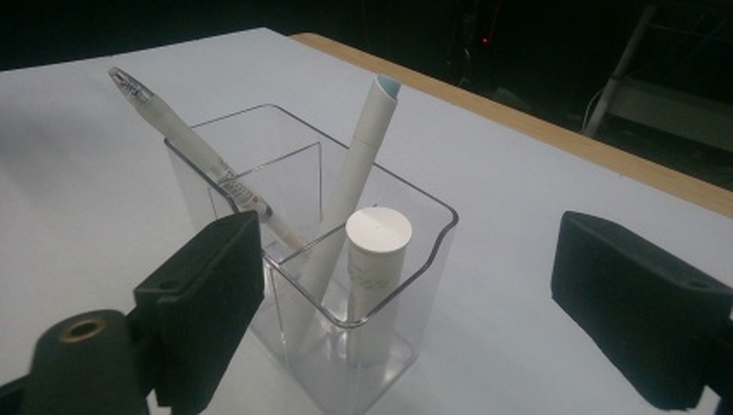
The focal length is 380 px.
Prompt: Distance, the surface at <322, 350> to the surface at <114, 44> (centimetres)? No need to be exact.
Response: 105cm

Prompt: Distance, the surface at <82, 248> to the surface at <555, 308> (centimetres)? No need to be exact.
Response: 31cm

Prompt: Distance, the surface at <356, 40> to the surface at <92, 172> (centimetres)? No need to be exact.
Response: 144cm

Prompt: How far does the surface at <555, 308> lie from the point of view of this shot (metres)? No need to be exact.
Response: 0.24m

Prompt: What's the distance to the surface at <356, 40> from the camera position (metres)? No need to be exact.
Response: 1.57m

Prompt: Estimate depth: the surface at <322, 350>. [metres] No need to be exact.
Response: 0.14m

